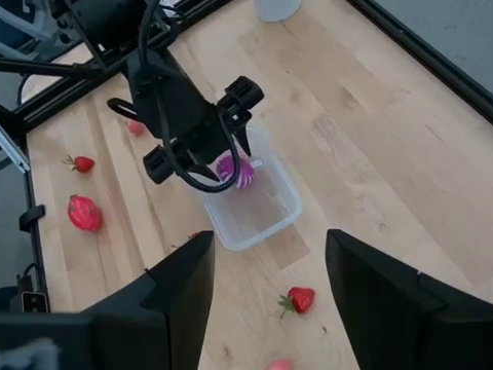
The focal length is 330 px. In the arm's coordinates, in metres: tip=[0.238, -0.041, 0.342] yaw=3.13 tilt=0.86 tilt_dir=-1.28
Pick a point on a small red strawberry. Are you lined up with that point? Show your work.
Small red strawberry: pixel (296, 302)
Going straight down, the gripper lands at: (339, 320)
Offset right in the image ≈ -0.048 m
Offset up in the image ≈ 0.019 m
Image right, in the arm's axes = (cos(yaw), sin(yaw)) = (cos(3.13), sin(3.13)) = (-1.000, 0.012)
Image up, in the arm's axes = (-sin(yaw), cos(yaw)) = (-0.012, -1.000)
Move = offset right × image right + offset up × image up = -0.048 × (-1.000, 0.012) + 0.019 × (-0.012, -1.000) = (0.048, -0.020) m
New position = tip + move = (0.238, -0.041) + (0.048, -0.020) = (0.286, -0.061) m
Length of the move = √(0.048² + (-0.020)²) = 0.052 m
Lined up (within 0.02 m)? 0.052 ≥ 0.02, so no
